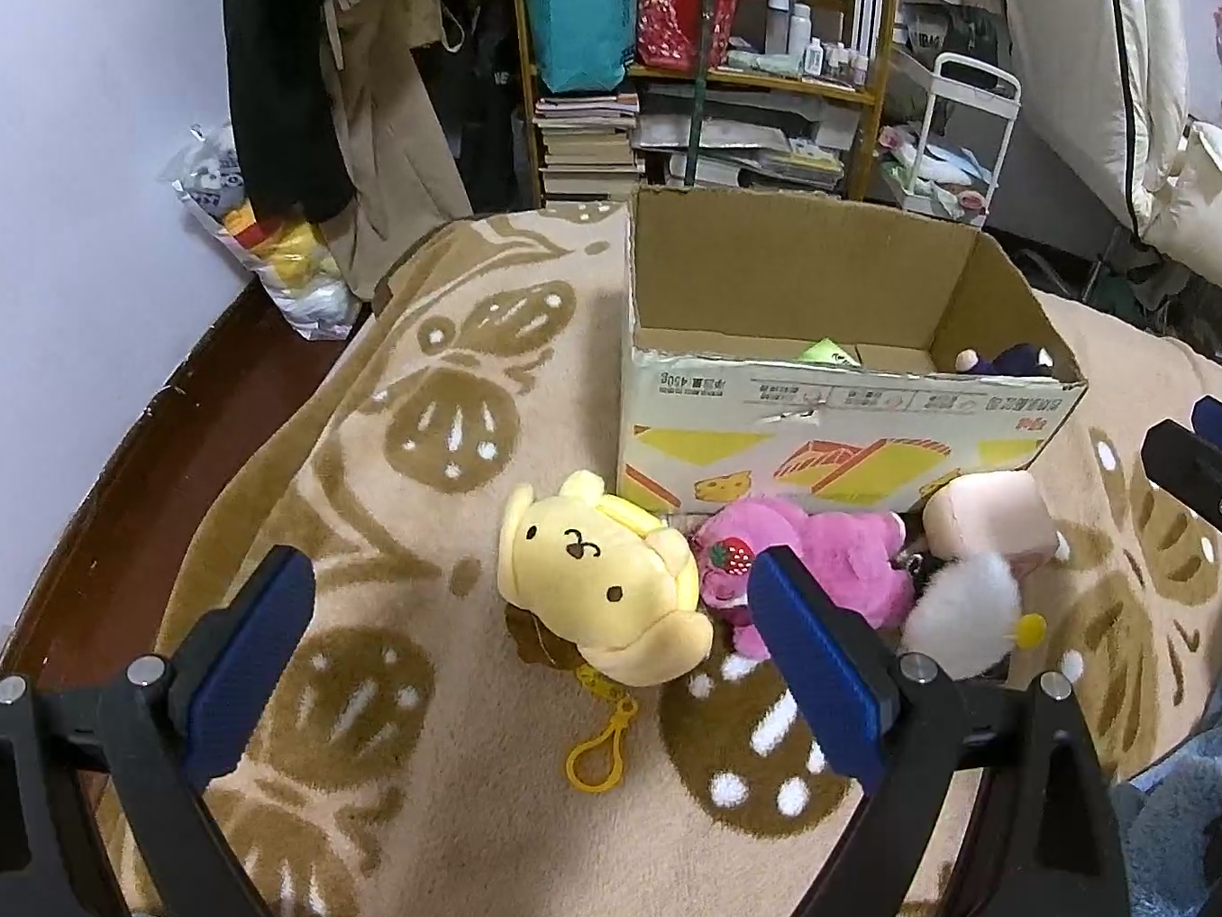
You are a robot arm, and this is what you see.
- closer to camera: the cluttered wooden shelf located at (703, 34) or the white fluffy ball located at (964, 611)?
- the white fluffy ball
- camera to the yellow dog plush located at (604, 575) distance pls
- approx. 21 cm
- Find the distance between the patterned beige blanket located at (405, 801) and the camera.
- approx. 20 cm
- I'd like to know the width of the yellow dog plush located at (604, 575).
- approx. 6 cm
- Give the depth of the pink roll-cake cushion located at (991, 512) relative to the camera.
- approx. 20 cm
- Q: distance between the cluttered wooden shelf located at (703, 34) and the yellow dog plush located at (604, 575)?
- approx. 89 cm
